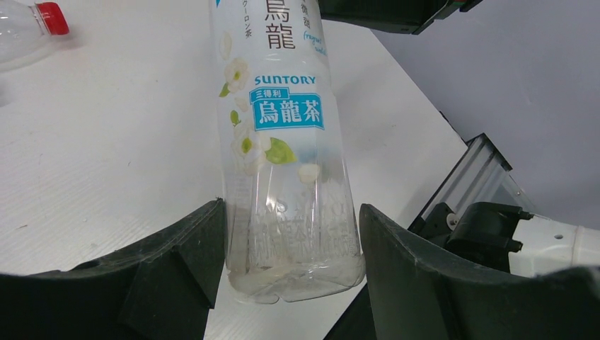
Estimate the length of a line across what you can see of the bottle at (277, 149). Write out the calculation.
Physical span ≈ 5.4 cm
Edge pixels: (221, 153), (341, 145)
Span in pixels = √((341 - 221)² + (153 - 145)²) = 120 px
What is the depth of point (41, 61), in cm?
34.5
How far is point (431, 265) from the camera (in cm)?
7.4
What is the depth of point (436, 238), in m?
0.44
